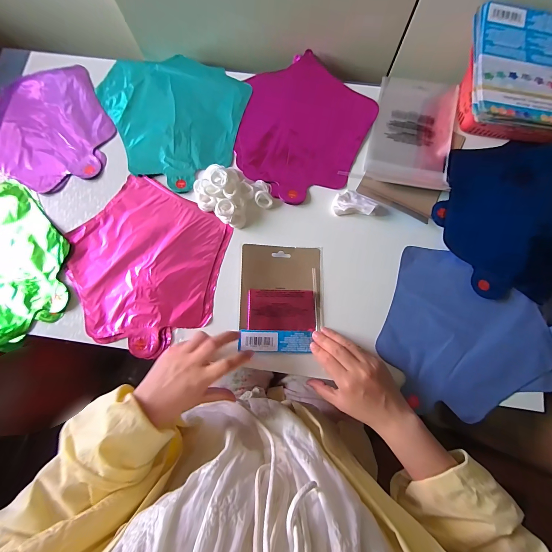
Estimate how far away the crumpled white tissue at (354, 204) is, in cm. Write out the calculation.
Edges: (331, 203), (377, 203)
Real size: about 7.0 cm
Apparent size = 377 - 331 = 46 px
Focal length: about 280 px
Distance from the camera = focal length * real size / apparent size = 280 * 7.0 / 46 = 42.6 cm
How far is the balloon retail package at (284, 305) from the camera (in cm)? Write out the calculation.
Edges: (280, 246), (280, 353)
Real size: about 15.1 cm
Apparent size = 353 - 246 = 107 px
Distance from the camera = focal length * real size / apparent size = 280 * 15.1 / 107 = 39.5 cm
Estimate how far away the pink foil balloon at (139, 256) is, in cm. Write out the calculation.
Edges: (148, 177), (148, 359)
Real size: about 26.7 cm
Apparent size = 359 - 177 = 182 px
Distance from the camera = focal length * real size / apparent size = 280 * 26.7 / 182 = 41.1 cm
